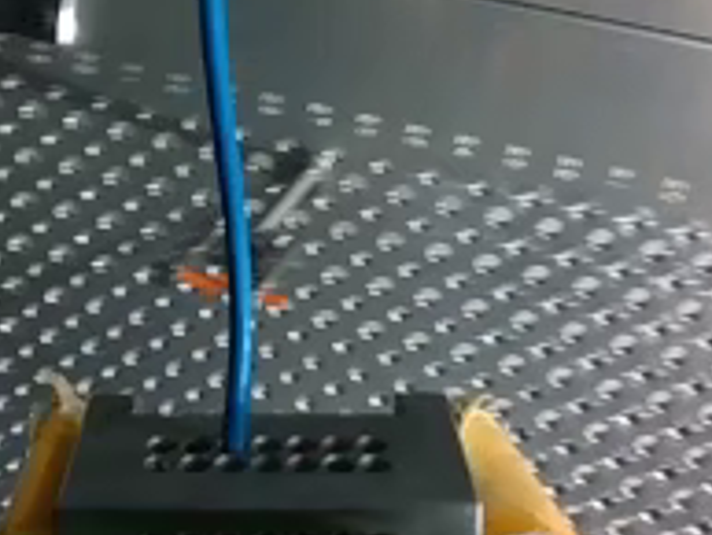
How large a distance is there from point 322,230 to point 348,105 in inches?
2.09

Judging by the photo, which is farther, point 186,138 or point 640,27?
point 186,138

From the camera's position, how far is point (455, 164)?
44.9cm

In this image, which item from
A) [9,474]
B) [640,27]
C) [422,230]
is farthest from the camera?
[9,474]

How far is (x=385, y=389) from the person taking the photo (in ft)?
1.58

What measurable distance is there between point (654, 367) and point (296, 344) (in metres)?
0.15

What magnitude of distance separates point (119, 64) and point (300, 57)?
0.07m

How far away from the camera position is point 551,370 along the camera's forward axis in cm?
46.8

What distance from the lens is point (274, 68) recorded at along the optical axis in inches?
17.58

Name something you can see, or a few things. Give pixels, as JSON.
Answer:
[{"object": "black connector", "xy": [267, 503]}]

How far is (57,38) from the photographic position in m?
0.45

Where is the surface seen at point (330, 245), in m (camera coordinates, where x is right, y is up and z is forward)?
(-0.011, 0.009, 0.464)

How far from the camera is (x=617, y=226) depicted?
44.9 cm

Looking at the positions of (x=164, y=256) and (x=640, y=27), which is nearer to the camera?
(x=640, y=27)

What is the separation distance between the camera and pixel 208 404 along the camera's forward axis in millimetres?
492

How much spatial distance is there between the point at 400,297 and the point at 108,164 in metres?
0.14

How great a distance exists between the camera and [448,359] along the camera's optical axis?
472 millimetres

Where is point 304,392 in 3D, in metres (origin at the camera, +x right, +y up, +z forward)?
(-0.023, -0.055, 0.485)
